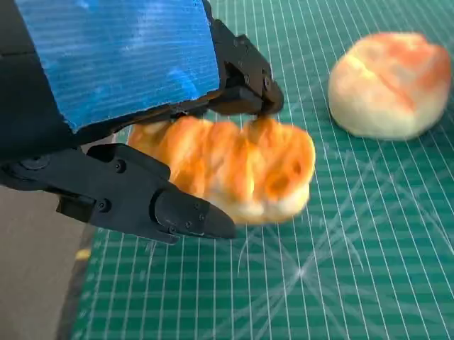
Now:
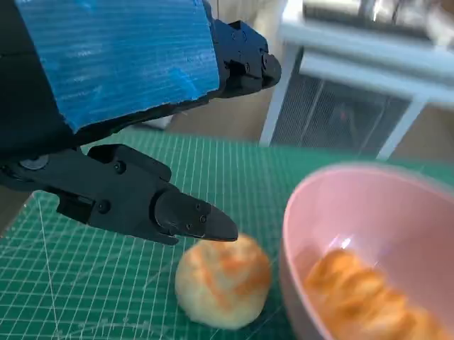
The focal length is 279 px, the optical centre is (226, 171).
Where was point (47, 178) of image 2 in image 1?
on the gripper
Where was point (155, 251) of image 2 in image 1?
[288, 81]
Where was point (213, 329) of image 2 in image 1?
[379, 141]
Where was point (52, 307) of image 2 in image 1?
hidden
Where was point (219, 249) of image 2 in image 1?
[387, 44]
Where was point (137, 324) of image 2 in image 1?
hidden
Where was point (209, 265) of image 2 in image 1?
[379, 63]
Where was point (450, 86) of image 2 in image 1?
out of view
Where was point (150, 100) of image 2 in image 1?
on the gripper
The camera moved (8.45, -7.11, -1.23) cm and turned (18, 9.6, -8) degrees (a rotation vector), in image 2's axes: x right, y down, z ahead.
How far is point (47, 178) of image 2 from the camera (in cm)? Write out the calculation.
Match in image 1: it moves with the camera, so can't triangulate
Depth ≈ 6.7 cm
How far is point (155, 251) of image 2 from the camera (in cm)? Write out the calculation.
Match in image 1: (288, 81)
Lens distortion: small
With the camera's turn undone = (288, 81) rotated by (-18, -9.6, 8) degrees = (244, 178)
Shift in x = 244 - 155 = 89 px
Pixels from centre = 244 - 226 = 18 px
Depth = (focal length × move right - pixels from centre × move ahead) / shift = (279 × 8.45 - 18 × (-1.23)) / 89 = (2357.55 - (-22.14)) / 89 = 2379.69 / 89 = 26.7 cm
